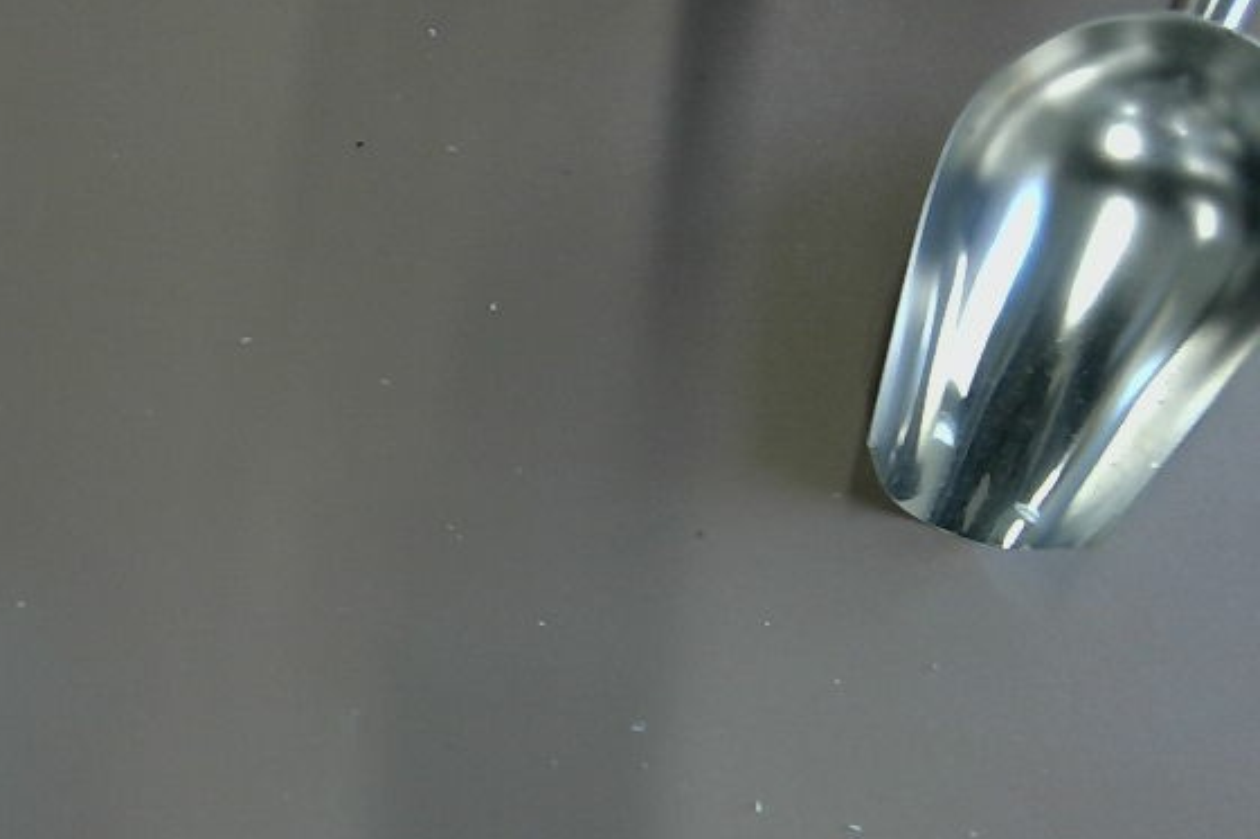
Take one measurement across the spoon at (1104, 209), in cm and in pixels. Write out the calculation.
True span ~ 14.4 cm
Endpoints: (1025, 545), (1151, 13)
Span in the image = sqrt((1151 - 1025)**2 + (545 - 13)**2) = 547 px
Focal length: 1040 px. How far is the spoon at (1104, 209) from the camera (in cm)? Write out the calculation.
Distance = focal length * true span / span in the image = 1040 * 14.4 / 547 = 27.4 cm
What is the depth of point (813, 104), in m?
0.324
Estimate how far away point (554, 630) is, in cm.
32.8
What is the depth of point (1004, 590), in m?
0.310
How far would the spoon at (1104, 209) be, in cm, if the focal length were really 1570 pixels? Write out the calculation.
Distance = focal length * true span / span in the image = 1570 * 14.4 / 547 = 41.3 cm
